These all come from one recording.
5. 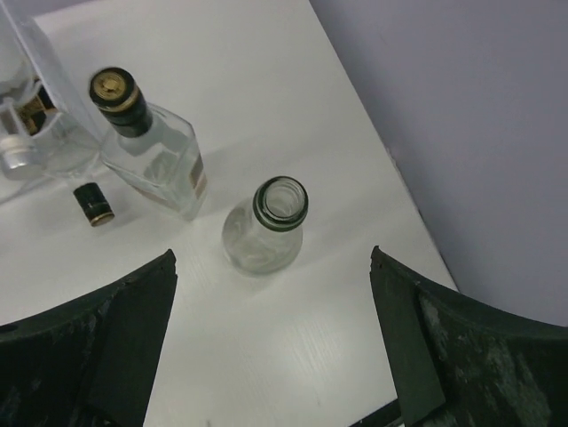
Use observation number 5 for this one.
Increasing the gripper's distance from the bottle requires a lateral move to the right.
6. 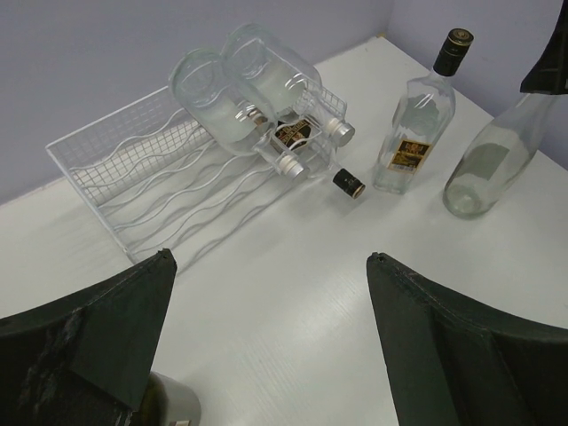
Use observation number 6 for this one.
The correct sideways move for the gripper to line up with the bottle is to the right.
